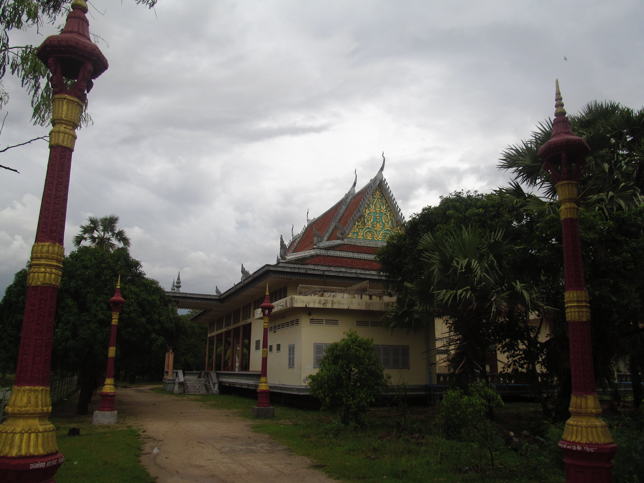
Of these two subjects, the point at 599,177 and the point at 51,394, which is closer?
the point at 599,177

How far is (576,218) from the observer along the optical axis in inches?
276

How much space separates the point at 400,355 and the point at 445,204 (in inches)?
248

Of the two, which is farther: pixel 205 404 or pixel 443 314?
pixel 205 404

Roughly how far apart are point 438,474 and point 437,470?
19cm

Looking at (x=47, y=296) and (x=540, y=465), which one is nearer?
(x=47, y=296)

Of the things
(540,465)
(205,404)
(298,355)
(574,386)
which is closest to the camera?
(574,386)

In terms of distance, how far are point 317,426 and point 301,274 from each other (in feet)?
30.2

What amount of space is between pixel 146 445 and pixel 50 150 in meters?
7.64

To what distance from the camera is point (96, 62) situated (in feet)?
18.6

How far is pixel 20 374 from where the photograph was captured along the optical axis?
15.4ft

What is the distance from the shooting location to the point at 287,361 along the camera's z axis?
19.0 metres

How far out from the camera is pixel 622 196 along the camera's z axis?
12.0 metres

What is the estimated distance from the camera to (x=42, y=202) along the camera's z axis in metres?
5.16

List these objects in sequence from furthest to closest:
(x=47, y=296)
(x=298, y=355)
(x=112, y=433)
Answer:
(x=298, y=355) > (x=112, y=433) > (x=47, y=296)

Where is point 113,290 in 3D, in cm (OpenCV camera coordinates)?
(-686, 162, 1587)

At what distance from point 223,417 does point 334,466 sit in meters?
8.87

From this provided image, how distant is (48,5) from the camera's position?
7.50m

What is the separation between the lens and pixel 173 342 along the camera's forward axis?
725 inches

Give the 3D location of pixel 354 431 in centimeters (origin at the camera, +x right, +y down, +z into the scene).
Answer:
(83, 476, 1209)

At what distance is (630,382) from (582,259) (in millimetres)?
23332

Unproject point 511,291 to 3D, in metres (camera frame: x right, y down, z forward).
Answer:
(4.64, 1.21, 11.77)

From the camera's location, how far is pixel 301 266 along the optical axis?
21641 mm
